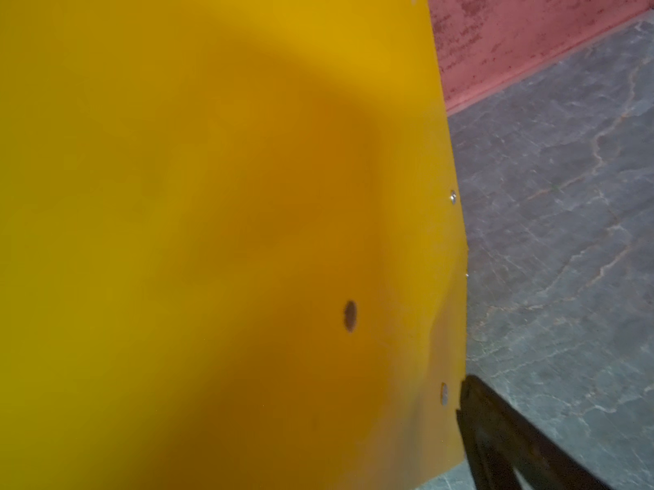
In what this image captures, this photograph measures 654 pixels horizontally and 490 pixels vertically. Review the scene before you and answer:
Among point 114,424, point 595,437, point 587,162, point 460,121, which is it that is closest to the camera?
point 114,424

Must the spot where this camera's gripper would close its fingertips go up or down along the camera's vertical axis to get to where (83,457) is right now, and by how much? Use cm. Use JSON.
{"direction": "up", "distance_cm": 2.5}

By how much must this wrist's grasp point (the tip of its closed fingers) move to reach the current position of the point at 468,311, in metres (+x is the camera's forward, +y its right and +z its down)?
(0.204, 0.153, 0.017)

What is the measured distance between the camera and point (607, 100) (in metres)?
0.336

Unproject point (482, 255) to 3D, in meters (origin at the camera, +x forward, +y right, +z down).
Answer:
(0.319, 0.176, 0.011)

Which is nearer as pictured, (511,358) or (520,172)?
(511,358)

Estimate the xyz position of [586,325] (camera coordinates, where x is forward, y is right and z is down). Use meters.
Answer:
(0.252, 0.229, 0.066)

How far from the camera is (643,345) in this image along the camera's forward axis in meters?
0.231

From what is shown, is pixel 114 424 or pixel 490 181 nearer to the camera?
pixel 114 424

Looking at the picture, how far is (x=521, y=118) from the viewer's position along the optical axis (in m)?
0.379

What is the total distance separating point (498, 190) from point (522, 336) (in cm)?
16.6

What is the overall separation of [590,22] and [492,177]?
0.884ft

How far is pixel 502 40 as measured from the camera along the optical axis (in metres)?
0.397

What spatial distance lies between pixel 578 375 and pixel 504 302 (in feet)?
0.245

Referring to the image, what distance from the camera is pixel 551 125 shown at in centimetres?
35.4

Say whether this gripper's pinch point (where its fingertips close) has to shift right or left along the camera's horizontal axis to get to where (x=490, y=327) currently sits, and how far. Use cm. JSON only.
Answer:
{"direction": "right", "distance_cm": 16.7}

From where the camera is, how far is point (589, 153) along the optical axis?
1.040 ft

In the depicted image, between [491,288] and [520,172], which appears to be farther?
[520,172]

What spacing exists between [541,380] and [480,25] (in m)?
0.414

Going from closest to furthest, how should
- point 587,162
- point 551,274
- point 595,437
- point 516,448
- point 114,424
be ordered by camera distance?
point 114,424 < point 516,448 < point 595,437 < point 551,274 < point 587,162

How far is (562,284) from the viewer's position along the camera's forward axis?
0.896ft

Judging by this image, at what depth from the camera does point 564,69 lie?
1.253 ft

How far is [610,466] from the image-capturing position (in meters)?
0.211

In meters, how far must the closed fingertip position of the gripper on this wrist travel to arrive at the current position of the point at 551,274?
0.294

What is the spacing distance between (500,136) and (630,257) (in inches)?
7.73

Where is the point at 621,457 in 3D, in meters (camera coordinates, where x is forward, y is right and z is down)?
(0.211, 0.214, 0.145)

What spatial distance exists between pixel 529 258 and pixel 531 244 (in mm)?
16
